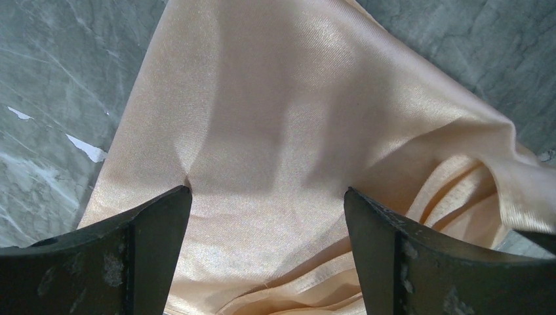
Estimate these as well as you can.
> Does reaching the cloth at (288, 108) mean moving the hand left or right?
right
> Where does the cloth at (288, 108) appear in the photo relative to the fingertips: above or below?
above
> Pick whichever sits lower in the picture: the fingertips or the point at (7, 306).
the point at (7, 306)
